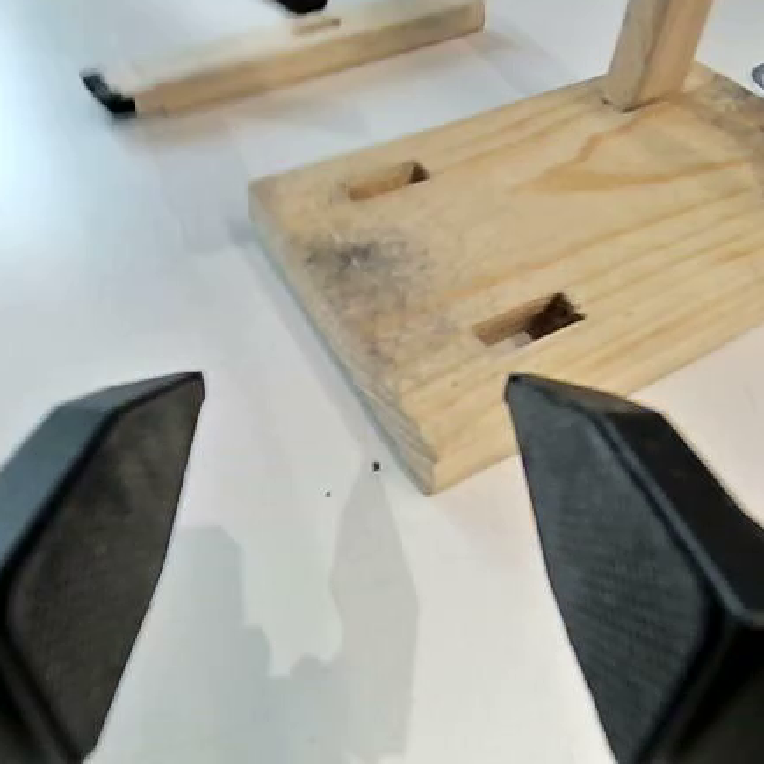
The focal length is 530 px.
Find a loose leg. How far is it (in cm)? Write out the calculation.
Position in the image: (295, 51)
Endpoints: (279, 25), (294, 85)
Size in pixels = √((294 - 279)² + (85 - 25)²) = 62 px
Physical size ≈ 3.5 cm
Distance = focal length × physical size / size in pixels = 530 × 3.5 / 62 = 29.9 cm
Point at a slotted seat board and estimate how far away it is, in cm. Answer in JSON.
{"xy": [594, 255], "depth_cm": 18.3}
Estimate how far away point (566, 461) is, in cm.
7.7
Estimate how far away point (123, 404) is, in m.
0.07
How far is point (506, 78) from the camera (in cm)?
30.7
